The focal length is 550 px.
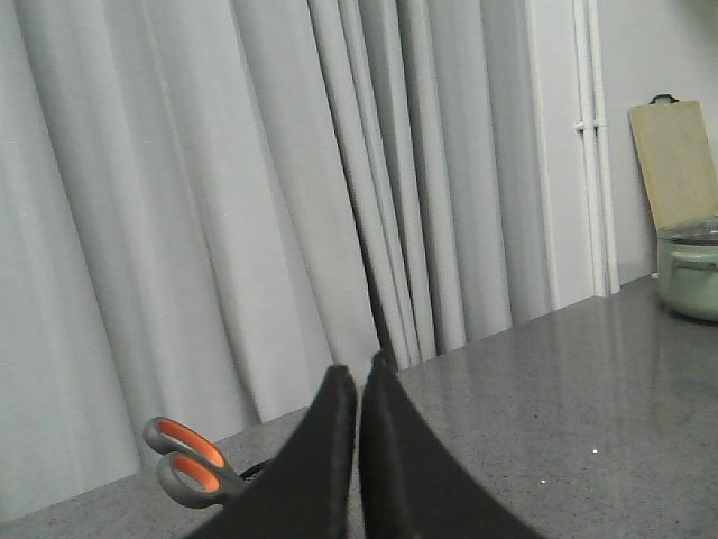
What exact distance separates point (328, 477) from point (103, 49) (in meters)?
0.681

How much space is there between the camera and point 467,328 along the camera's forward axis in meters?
0.981

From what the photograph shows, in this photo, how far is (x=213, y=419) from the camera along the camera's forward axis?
2.383ft

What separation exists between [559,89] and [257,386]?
78.0cm

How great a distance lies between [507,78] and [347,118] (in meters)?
0.356

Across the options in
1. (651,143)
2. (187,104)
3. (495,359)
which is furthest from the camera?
(651,143)

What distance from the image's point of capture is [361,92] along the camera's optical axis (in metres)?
0.842

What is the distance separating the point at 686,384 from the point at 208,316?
613mm

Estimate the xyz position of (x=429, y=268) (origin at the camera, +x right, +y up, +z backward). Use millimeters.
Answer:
(118, -37, -941)

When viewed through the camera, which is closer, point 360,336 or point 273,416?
point 273,416

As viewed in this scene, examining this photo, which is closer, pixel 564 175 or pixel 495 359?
pixel 495 359

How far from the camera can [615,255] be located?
1.145 m

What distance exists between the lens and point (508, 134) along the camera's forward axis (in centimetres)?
100.1

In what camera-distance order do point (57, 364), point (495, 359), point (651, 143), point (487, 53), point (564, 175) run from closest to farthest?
point (57, 364), point (495, 359), point (487, 53), point (564, 175), point (651, 143)

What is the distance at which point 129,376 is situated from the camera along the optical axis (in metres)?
0.684

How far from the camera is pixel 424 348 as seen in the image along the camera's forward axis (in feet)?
3.038

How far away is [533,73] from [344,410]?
1038 millimetres

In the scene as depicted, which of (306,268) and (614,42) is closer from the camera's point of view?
(306,268)

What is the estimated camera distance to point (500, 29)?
0.988 meters

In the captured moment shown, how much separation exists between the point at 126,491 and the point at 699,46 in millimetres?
1434

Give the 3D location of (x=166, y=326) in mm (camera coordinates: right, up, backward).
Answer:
(-235, -96, -676)

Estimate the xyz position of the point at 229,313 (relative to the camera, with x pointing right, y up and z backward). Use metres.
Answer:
(-0.177, -0.090, -0.750)

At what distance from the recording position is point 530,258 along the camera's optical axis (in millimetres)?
1047
